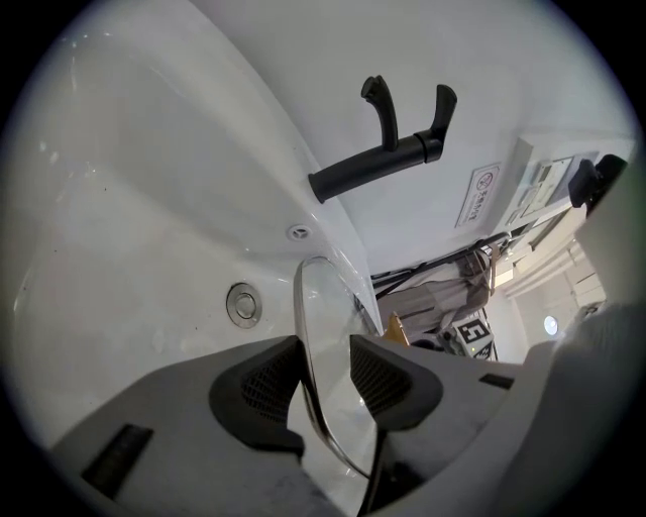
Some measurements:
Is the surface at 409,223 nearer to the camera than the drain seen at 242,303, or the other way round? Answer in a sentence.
Between the drain seen at 242,303 and the surface at 409,223, the lens is nearest to the drain seen at 242,303.
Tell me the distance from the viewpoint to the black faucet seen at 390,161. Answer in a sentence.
Along the camera's viewing axis, the black faucet seen at 390,161 is 0.157 m out.
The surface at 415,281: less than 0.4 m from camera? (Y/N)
N
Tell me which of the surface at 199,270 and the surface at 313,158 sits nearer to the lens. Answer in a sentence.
Between the surface at 199,270 and the surface at 313,158, the one more in the foreground is the surface at 199,270.
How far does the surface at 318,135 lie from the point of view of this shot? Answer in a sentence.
Seen from the camera, the surface at 318,135 lies at a depth of 0.204 m.
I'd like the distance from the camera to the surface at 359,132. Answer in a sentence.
From the look of it, the surface at 359,132 is 0.207 m from the camera.
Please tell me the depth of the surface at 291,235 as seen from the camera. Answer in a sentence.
The z-distance from the camera to the surface at 291,235 is 0.184 m.
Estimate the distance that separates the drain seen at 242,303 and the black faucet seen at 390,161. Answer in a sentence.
The drain seen at 242,303 and the black faucet seen at 390,161 are 0.257 m apart.
